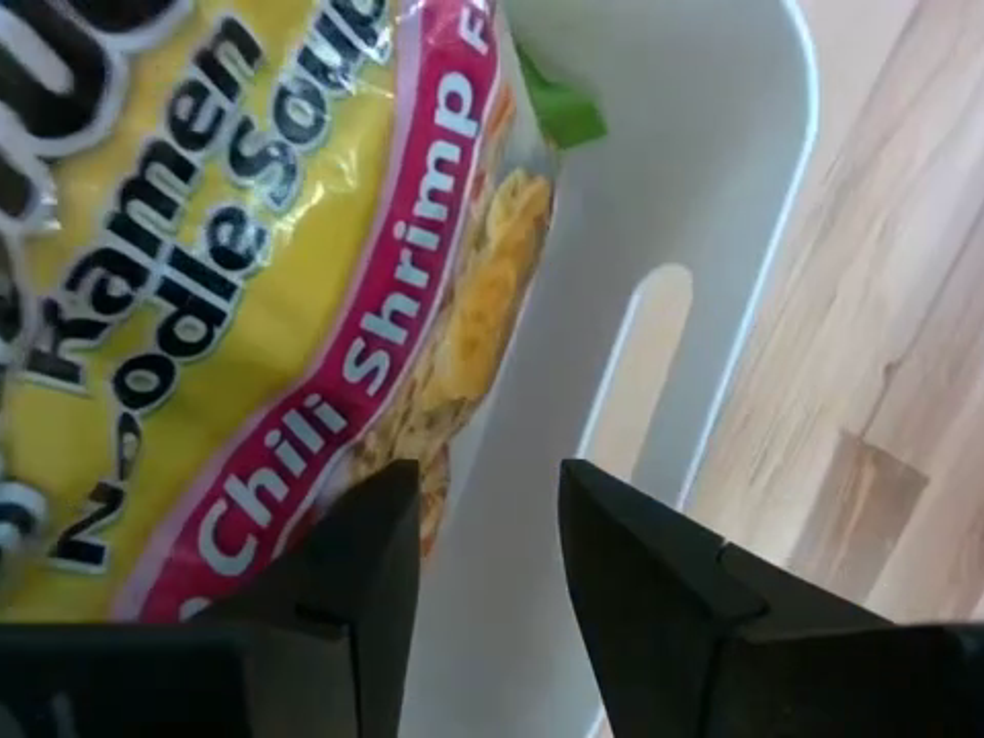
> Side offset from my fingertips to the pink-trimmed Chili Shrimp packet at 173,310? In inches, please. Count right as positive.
-1.4
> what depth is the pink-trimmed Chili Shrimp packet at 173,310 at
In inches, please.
2.7
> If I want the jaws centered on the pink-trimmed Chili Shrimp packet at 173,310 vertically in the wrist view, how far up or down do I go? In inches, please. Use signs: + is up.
+1.5
